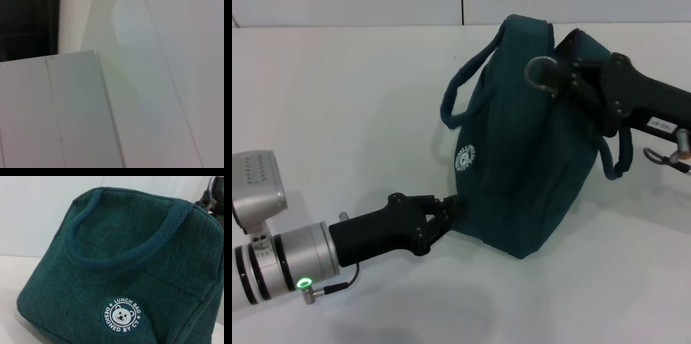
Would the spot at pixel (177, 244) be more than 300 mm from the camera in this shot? No.
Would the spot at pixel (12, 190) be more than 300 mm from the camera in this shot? Yes.
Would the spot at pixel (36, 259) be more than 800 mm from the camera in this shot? No.
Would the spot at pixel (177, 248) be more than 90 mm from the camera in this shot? Yes.
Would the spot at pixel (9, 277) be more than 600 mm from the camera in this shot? No.
